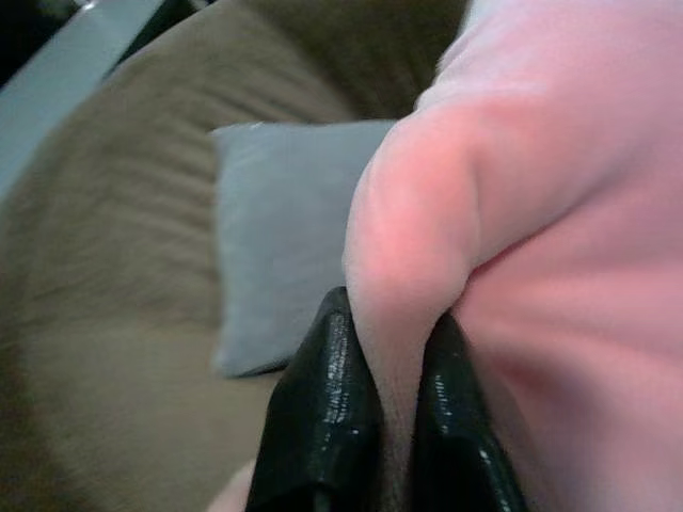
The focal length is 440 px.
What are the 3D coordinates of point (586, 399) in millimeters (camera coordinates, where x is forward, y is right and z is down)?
(82, 46, 27)

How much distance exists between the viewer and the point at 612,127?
0.097 meters

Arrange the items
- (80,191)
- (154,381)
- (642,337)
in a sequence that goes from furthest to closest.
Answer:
1. (80,191)
2. (154,381)
3. (642,337)

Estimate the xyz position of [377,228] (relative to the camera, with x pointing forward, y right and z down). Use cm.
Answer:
(7.1, 0.5, -0.4)

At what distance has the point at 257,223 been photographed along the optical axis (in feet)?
1.112

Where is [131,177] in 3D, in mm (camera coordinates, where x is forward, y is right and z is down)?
(409, -200, -72)

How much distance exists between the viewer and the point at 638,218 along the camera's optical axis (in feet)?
0.319

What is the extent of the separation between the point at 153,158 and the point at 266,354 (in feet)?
0.788

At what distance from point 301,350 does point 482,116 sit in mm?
58

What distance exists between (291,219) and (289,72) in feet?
0.926

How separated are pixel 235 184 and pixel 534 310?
0.314 meters

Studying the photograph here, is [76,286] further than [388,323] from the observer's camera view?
Yes

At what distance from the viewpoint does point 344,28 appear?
551mm

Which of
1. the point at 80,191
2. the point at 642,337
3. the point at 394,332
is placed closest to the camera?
the point at 394,332

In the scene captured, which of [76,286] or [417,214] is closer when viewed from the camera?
[417,214]

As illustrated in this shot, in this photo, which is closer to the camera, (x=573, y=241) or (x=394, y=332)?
(x=394, y=332)

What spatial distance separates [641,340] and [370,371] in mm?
61

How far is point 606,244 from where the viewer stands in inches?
3.80

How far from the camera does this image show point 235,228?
339 millimetres

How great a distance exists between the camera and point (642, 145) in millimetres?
98

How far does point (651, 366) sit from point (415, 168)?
0.059 metres

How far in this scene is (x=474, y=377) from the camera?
62mm

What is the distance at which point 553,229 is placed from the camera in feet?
0.320
